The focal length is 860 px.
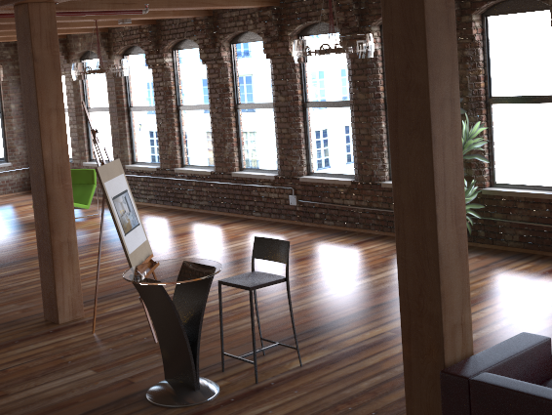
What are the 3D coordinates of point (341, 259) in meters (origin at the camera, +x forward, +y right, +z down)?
(10.26, 0.76, 0.59)

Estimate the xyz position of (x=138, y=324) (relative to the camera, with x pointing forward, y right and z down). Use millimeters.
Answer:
(8144, -1300, 1098)

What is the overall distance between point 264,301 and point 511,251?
10.4ft

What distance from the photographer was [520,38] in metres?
9.82

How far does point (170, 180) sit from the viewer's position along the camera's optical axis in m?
14.6

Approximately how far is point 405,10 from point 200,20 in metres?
8.65

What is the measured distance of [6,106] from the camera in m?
17.5

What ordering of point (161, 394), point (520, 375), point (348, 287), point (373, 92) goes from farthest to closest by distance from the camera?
point (373, 92)
point (348, 287)
point (161, 394)
point (520, 375)

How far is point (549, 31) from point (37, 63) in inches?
216

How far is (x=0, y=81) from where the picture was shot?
17446mm

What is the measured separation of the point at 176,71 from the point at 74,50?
9.56ft

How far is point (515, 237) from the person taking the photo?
10096 millimetres

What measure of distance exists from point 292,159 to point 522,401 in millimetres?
8090

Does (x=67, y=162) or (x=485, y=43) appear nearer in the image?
(x=67, y=162)

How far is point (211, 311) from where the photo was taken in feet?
27.7

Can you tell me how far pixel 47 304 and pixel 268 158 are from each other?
538 cm

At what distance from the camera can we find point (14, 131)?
1765 cm

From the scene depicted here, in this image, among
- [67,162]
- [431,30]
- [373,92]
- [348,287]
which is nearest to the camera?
[431,30]

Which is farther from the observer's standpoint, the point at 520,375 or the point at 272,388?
the point at 272,388

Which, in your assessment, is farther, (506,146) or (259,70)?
(259,70)

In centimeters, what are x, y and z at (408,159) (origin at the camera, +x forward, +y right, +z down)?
(496, 74, -27)

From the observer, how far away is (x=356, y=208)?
11.7 m

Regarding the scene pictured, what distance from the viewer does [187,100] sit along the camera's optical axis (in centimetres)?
1423
